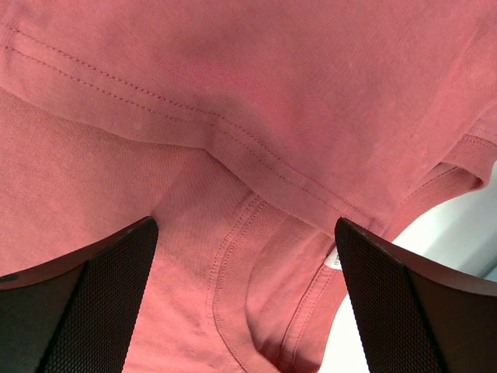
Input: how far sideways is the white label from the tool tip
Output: right 5.3 centimeters
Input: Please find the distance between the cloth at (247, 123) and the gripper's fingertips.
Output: about 4.8 centimeters
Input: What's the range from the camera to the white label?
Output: about 18.6 centimeters
